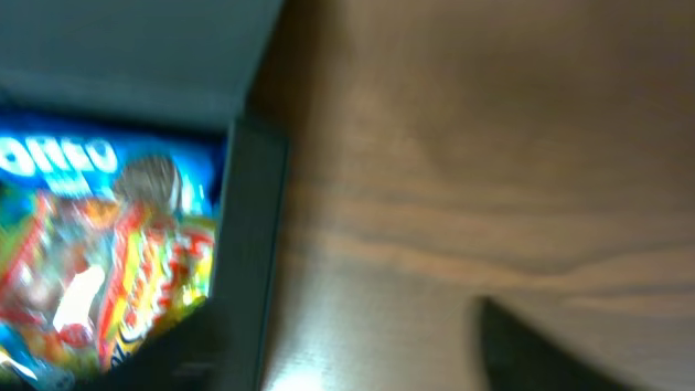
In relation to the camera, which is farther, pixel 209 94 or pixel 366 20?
pixel 366 20

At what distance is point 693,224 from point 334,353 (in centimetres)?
22.1

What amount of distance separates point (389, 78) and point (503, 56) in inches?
2.68

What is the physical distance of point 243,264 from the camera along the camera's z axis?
177 millimetres

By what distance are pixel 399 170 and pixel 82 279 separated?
0.667 ft

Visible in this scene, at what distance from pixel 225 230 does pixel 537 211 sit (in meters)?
0.175

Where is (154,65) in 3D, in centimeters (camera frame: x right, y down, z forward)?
(-8.4, -5.7, 15.4)

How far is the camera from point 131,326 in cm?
19.8

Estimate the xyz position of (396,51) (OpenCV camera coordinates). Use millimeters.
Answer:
(30, -88, 219)

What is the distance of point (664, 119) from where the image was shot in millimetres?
204

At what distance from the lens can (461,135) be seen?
21.5 centimetres

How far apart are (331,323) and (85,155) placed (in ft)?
0.562

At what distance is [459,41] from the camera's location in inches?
8.45

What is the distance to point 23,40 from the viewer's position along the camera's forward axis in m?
0.164

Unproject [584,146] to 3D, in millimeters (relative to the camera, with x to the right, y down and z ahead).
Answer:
(138, -29, 208)

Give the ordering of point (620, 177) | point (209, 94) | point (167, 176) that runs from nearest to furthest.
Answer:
point (209, 94)
point (167, 176)
point (620, 177)

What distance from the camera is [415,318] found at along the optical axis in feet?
0.721

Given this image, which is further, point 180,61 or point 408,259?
point 408,259

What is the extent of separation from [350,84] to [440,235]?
0.108 metres

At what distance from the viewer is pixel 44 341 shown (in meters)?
0.208

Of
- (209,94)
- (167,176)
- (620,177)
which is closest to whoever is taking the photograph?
(209,94)

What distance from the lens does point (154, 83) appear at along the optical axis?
150mm

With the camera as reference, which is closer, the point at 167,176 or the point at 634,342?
the point at 167,176
